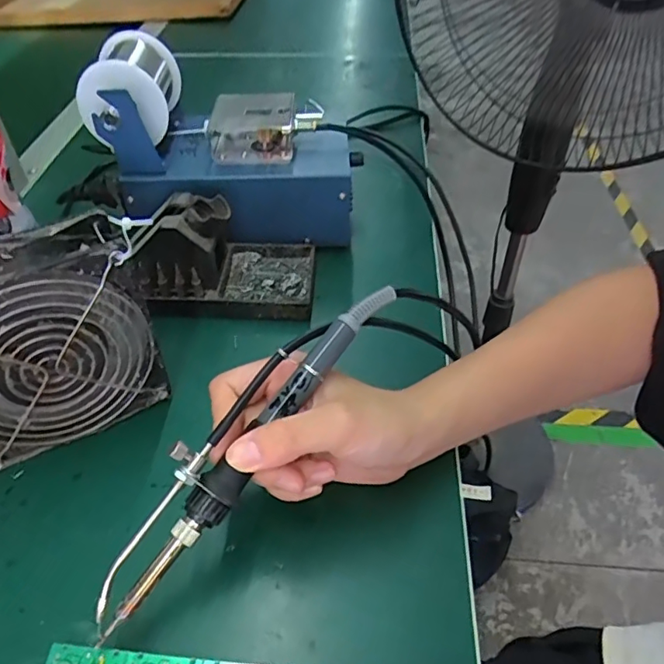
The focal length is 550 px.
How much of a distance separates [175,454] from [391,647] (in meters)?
0.138

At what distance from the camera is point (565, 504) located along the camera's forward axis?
1.134 metres

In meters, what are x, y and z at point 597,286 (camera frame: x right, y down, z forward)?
(0.156, -0.026, 0.344)

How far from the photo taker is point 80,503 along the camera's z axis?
0.983 feet

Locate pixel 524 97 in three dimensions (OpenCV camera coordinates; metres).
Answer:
(0.203, -0.247, 0.632)

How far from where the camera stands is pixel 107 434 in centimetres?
33.3

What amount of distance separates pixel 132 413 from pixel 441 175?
211.7 centimetres

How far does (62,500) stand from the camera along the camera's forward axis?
11.81 inches

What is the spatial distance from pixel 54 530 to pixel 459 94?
54.7 cm

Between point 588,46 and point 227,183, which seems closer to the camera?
point 227,183

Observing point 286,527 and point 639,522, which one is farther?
point 639,522

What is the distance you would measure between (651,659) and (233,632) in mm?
297

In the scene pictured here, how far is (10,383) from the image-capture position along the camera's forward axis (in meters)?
0.282

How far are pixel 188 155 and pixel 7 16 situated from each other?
83.4 cm

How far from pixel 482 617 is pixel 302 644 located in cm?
86.4

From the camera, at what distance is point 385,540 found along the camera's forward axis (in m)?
0.293

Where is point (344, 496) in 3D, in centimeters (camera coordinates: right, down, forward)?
(0.7, 9.3, 30.6)

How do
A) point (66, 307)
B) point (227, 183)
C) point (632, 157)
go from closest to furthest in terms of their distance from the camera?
1. point (66, 307)
2. point (227, 183)
3. point (632, 157)

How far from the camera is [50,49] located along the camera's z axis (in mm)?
1064

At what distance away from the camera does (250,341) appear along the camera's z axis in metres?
0.400

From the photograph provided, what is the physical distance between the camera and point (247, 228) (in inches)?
17.89

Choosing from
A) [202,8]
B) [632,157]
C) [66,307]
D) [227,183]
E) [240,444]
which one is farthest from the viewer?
[202,8]

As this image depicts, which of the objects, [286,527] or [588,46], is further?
[588,46]
